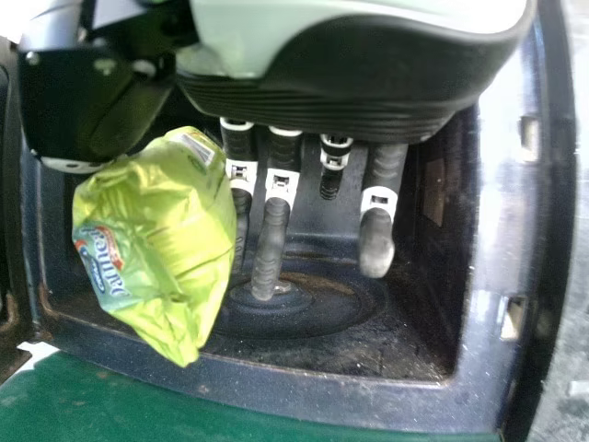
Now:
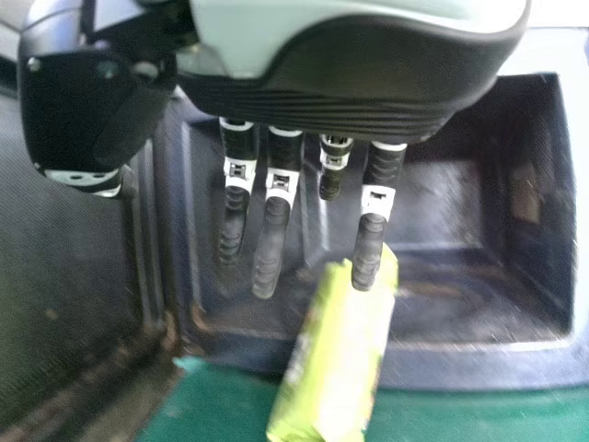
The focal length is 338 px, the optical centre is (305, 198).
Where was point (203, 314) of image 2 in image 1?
[49, 295]
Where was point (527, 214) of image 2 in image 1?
[434, 214]
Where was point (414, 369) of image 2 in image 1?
[256, 391]
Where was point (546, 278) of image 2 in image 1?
[442, 295]
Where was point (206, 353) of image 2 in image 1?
[52, 338]
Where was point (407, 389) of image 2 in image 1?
[250, 411]
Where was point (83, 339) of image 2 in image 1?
out of view
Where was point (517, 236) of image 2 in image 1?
[425, 237]
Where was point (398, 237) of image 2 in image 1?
[302, 224]
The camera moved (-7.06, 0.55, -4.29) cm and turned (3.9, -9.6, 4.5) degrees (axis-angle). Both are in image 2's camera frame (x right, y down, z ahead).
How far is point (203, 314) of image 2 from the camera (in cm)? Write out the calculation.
Same point in image 1: (49, 295)
Lens distortion: too large to triangulate
Depth ≈ 29.8 cm
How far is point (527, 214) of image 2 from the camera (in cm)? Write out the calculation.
Same point in image 1: (434, 214)
Lens distortion: too large to triangulate
Depth ≈ 31.4 cm
